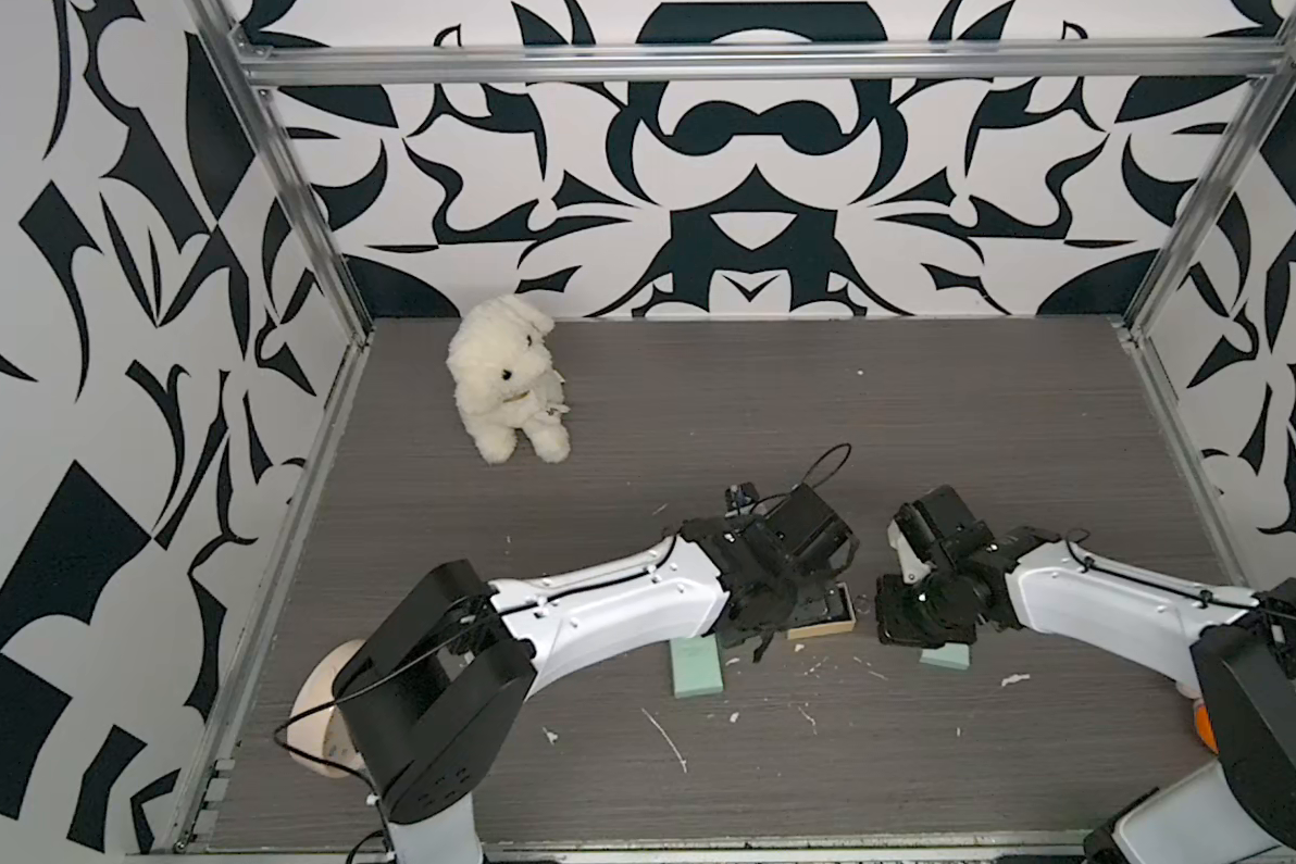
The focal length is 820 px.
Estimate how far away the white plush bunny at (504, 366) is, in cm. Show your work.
Physical span ≈ 17.9 cm
Edges: (491, 296), (516, 437)
Apparent span = √((516 − 491)² + (437 − 296)²) = 143 px
Distance from the camera = focal length × physical span ÷ apparent span = 820 × 17.9 ÷ 143 = 102.6 cm
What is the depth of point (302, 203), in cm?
108.2
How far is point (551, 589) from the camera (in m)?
0.52
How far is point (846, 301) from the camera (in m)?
1.26
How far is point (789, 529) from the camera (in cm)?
68.2
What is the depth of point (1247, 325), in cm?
103.8
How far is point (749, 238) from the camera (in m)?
1.17
